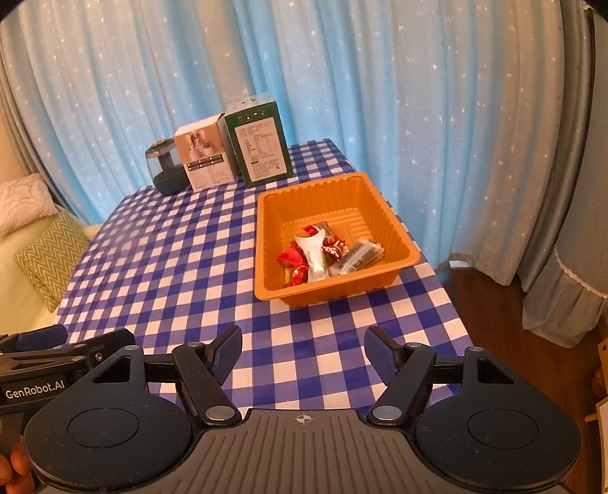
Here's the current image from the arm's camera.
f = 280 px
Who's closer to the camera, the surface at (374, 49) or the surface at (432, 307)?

Pretty sure it's the surface at (432, 307).

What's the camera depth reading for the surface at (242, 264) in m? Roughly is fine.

The depth is 0.50 meters.

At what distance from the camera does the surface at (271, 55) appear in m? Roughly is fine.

Around 0.77 meters.

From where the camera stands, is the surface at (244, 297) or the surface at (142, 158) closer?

The surface at (244, 297) is the nearer one.

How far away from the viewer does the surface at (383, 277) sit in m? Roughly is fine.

Roughly 0.37 meters.

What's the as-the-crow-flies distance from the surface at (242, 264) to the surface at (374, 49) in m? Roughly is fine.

Roughly 0.76 meters.

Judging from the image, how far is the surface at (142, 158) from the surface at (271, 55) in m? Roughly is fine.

Approximately 0.71 meters.

